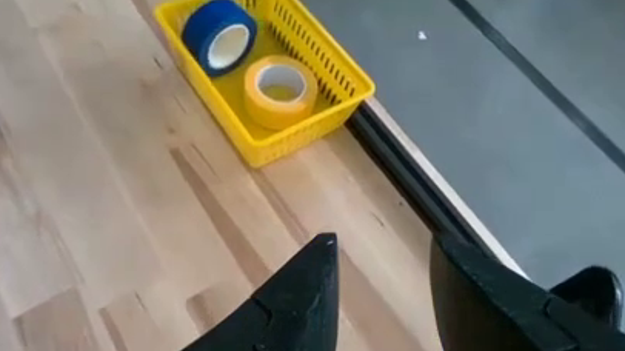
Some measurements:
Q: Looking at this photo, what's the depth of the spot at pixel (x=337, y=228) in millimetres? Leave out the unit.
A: 379
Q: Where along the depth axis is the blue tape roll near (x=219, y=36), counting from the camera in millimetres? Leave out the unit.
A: 392
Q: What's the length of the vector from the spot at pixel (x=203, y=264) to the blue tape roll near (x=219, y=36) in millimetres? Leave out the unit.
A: 175
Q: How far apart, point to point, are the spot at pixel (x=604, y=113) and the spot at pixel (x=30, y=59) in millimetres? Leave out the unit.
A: 1914
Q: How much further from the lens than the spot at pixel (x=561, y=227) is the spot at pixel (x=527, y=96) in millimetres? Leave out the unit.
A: 282
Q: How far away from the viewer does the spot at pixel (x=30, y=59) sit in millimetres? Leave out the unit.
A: 416
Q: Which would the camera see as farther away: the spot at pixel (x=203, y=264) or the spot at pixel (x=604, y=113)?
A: spot at pixel (x=604, y=113)
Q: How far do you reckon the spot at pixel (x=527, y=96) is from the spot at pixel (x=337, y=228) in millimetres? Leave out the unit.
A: 1620
